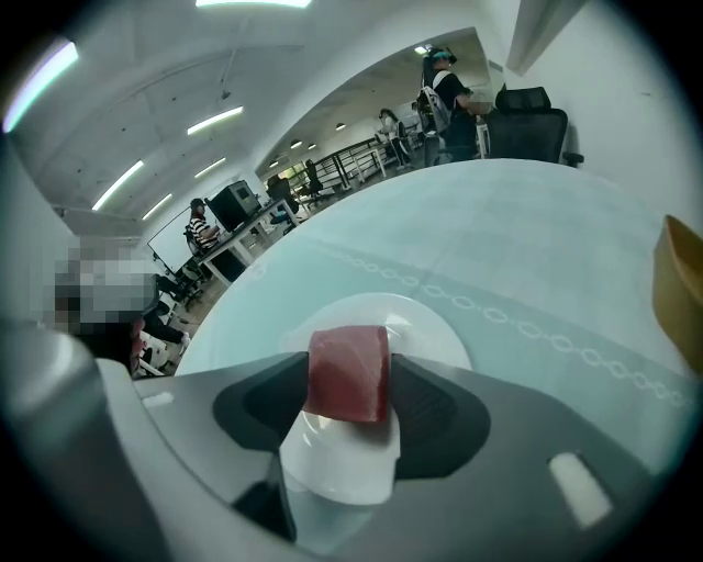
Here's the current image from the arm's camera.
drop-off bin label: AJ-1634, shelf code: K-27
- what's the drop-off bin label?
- AJ-1634
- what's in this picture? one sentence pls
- A gripper holds a reddish, meat-like block over a white plate on a table with a pale blue-green cloth, with people and desks in a bright office-like room behind.
- Depth reading at the plate seen at (x=428, y=328)?
- around 4.9 in
- Given the surface at (x=345, y=193) and the surface at (x=460, y=338), return the one farther from the camera.
- the surface at (x=345, y=193)
- Tell me the distance between the surface at (x=424, y=259) and the surface at (x=386, y=323).
- around 3.6 in
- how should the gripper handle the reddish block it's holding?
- Keep a light, steady grip so it doesn't get squashed or slip, and lower it gently before opening the jaws.
